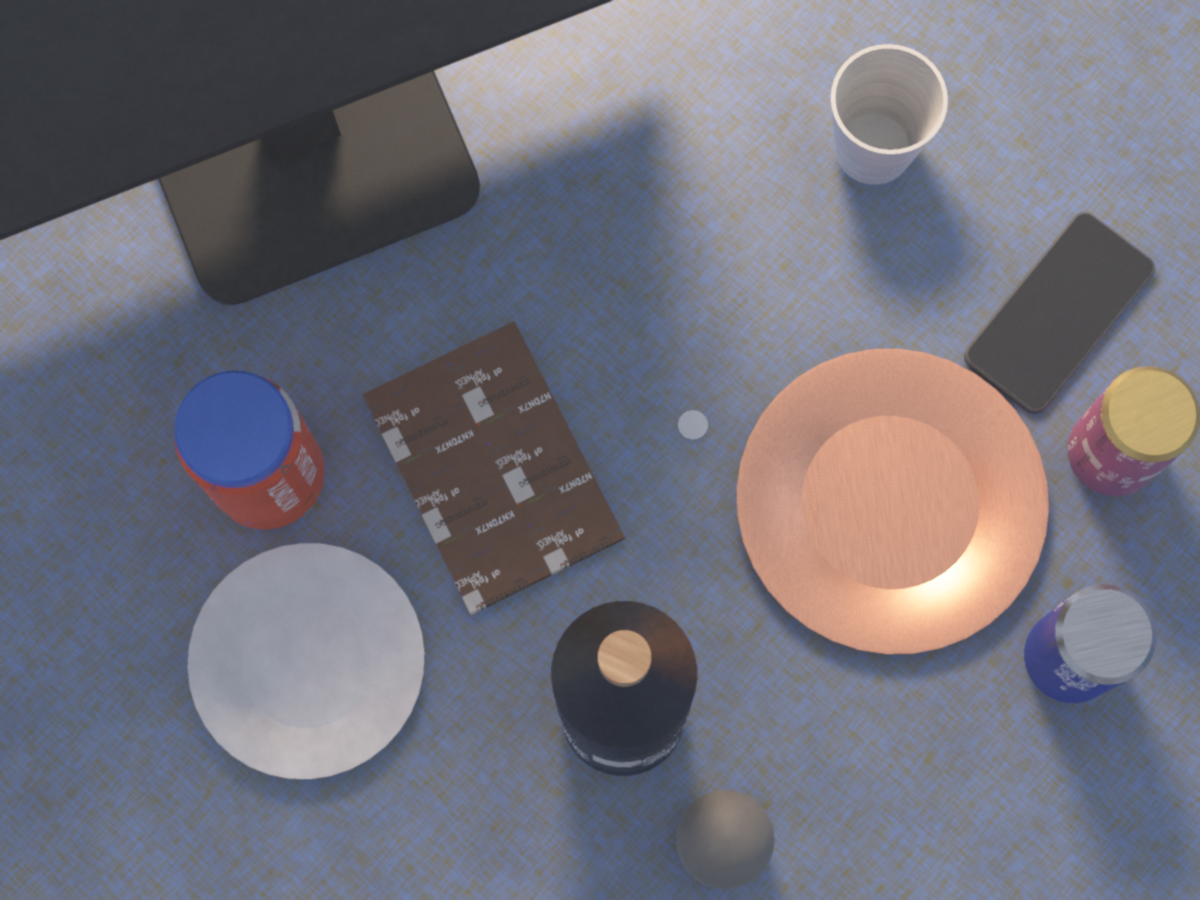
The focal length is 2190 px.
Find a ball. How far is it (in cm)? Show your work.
Position in the image: (725, 839)
Edge pixels: (691, 805), (760, 874)
Size in pixels = √((760 - 691)² + (874 - 805)²) = 98 px
True size ≈ 6.5 cm
Depth = focal length × true size / size in pixels = 2190 × 6.5 / 98 = 145.3 cm
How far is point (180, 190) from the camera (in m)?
1.61
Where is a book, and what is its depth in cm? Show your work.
Position in the image: (493, 467)
Edge pixels: (438, 357), (548, 576)
Size in pixels = √((548 - 438)² + (576 - 357)²) = 245 px
True size ≈ 17.9 cm
Depth = focal length × true size / size in pixels = 2190 × 17.9 / 245 = 160.0 cm
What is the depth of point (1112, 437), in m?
1.46
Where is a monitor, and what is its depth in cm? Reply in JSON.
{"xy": [234, 87], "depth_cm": 145.1}
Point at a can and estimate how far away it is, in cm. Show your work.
Position in the image: (1133, 431)
Edge pixels: (1099, 398), (1166, 465)
Size in pixels = √((1166 - 1099)² + (465 - 398)²) = 95 px
True size ≈ 6.2 cm
Depth = focal length × true size / size in pixels = 2190 × 6.2 / 95 = 142.9 cm
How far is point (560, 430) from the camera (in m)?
1.57
